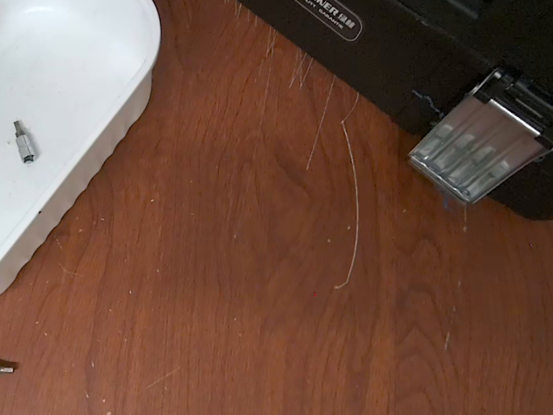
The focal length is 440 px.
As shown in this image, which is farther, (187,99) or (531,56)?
(187,99)

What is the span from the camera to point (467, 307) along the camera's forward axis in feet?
1.050

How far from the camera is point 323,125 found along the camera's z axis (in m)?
0.340

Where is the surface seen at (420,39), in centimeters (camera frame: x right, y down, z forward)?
(7.4, -8.5, 27.9)

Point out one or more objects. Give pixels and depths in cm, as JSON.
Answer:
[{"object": "storage box", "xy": [32, 15], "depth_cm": 32.6}]

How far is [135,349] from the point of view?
27.0 cm

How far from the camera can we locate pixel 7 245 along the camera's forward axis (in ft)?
0.705

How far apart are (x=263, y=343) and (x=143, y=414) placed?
0.288ft

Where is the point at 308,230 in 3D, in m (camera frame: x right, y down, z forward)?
(0.018, 0.015, 0.316)

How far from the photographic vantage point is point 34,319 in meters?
0.261

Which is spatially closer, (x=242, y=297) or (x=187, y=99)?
(x=242, y=297)

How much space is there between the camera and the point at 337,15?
0.993 feet

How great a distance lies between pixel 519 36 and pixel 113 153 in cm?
23.4

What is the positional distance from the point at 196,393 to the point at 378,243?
152mm

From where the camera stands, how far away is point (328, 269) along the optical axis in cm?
31.0

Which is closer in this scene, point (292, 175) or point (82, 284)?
point (82, 284)

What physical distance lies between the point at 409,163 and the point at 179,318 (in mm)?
188

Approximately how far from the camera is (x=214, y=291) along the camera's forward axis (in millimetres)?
291
